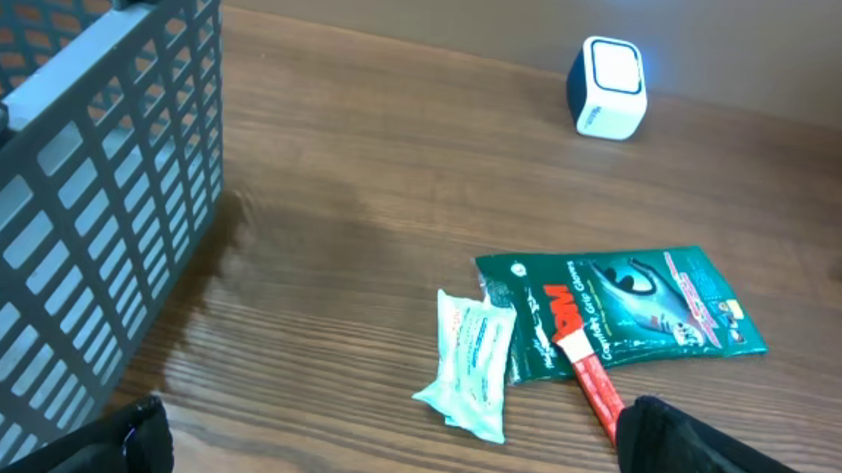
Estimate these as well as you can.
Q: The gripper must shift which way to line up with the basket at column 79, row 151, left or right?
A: left
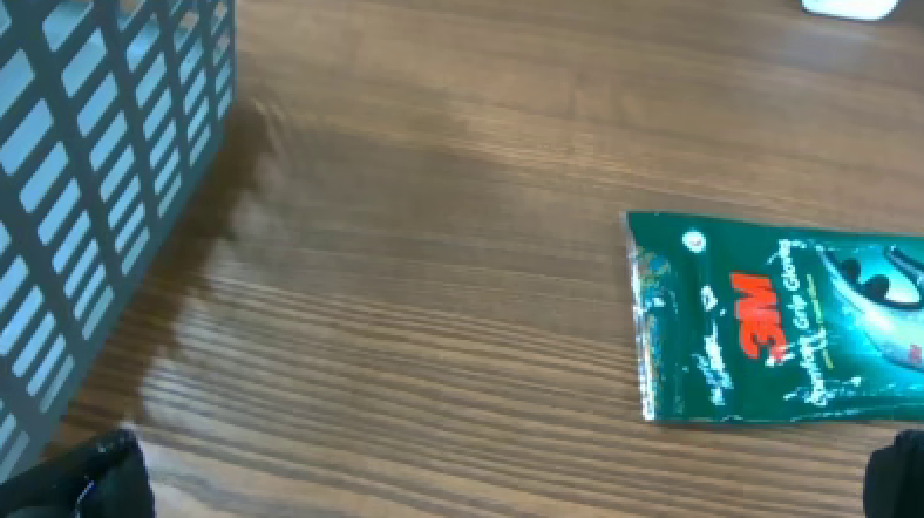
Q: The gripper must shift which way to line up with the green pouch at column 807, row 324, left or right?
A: right
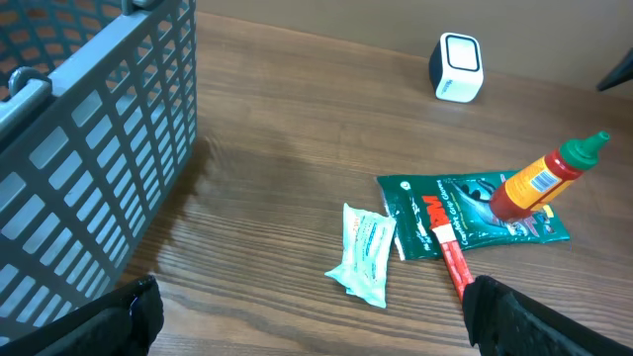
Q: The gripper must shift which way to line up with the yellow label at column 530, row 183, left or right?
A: right
